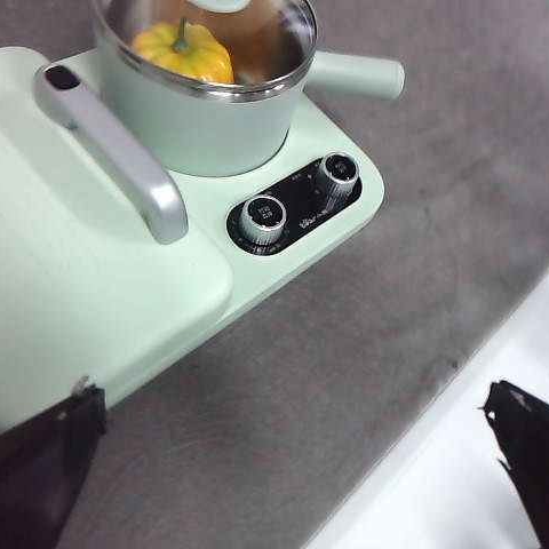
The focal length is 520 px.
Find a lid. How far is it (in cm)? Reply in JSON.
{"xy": [187, 34], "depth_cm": 39.4}
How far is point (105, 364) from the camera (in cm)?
29.1
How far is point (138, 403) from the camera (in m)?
0.368
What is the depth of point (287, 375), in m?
0.408
